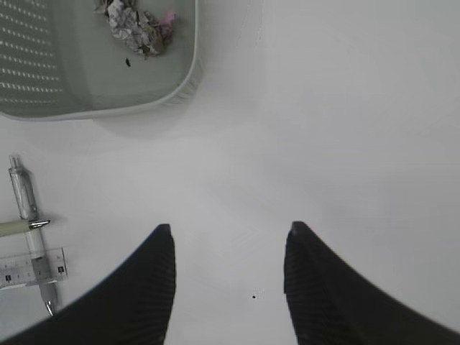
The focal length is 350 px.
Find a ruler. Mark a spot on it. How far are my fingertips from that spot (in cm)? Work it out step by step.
Where the fingertips would meet: at (228, 232), depth ~ 12.1 cm
Ruler: at (21, 271), depth ~ 32.7 cm
Forward = object depth - fingertip depth = 32.7 - 12.1 = 20.6 cm
Right of the fingertips ~ -19.1 cm
Down from the fingertips ~ 7.8 cm
Straight-line distance = sqrt(forward**2 + right**2 + down**2) = sqrt(20.6**2 + (-19.1)**2 + 7.8**2) = 29.2 cm
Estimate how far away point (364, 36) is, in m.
0.301
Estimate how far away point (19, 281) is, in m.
0.326
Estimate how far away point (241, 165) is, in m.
0.312
